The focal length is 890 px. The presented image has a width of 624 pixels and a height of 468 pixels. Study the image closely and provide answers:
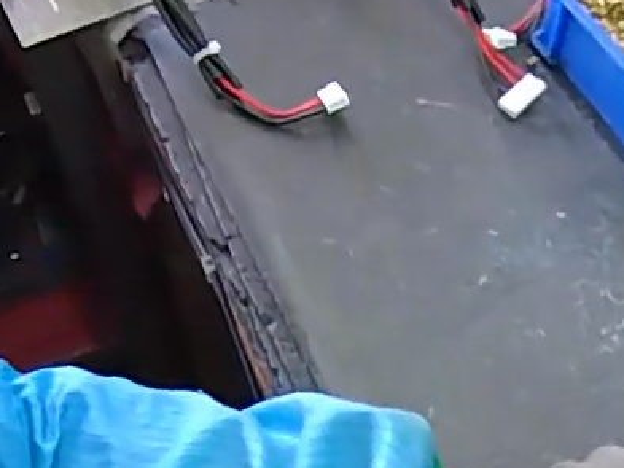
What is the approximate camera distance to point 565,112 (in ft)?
1.80

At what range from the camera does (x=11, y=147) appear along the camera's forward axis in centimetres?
114.3

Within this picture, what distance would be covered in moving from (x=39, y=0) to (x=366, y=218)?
0.28 meters

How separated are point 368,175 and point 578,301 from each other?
138mm

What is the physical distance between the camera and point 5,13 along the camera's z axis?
600 mm

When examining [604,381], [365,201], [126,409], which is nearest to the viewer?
[126,409]

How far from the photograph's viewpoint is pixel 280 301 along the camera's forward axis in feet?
1.56

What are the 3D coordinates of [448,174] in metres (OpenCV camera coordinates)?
(0.080, -0.035, 0.521)

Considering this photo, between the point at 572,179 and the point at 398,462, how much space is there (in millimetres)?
254

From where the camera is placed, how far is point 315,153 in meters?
0.53

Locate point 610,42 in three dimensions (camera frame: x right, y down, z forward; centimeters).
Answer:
(17.4, -11.1, 51.4)

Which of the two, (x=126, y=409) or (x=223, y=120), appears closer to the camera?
(x=126, y=409)

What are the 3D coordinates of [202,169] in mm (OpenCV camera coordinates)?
(-63, -38, 527)

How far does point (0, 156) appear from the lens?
1142mm

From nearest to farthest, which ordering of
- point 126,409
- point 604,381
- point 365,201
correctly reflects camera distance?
1. point 126,409
2. point 604,381
3. point 365,201

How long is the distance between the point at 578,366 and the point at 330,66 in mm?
240

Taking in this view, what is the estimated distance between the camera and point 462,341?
0.46 metres

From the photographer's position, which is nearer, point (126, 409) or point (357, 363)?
point (126, 409)

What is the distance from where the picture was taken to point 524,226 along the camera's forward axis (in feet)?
1.65

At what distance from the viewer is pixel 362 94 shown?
0.55 metres

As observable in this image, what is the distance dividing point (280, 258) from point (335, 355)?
0.07m
